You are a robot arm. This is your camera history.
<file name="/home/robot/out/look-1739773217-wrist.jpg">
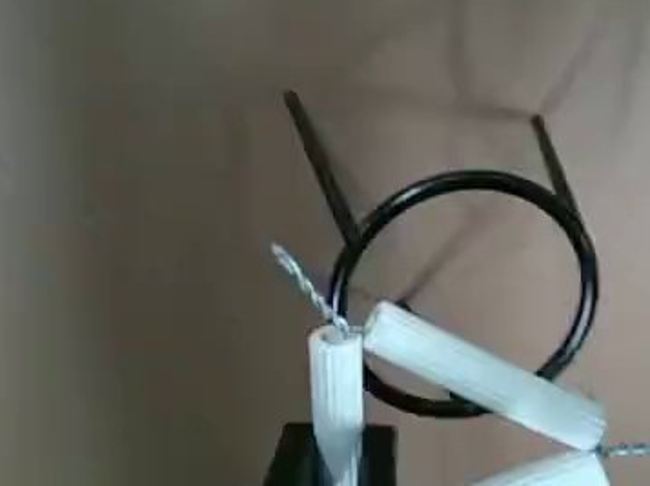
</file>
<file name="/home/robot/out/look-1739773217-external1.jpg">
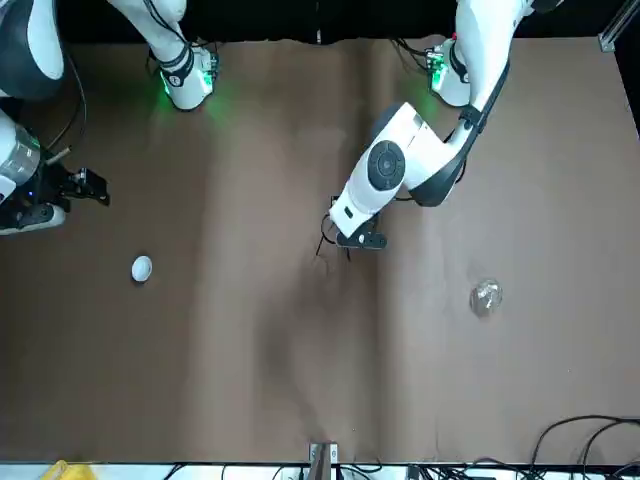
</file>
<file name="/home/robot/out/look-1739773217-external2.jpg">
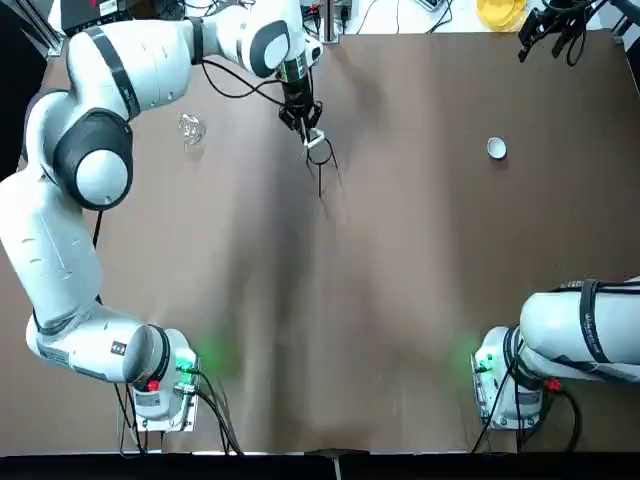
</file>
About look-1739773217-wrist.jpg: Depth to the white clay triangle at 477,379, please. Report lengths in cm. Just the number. 15.2
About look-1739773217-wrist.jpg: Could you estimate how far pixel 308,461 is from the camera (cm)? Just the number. 13.9
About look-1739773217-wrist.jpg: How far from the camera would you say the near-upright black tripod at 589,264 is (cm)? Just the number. 29.3
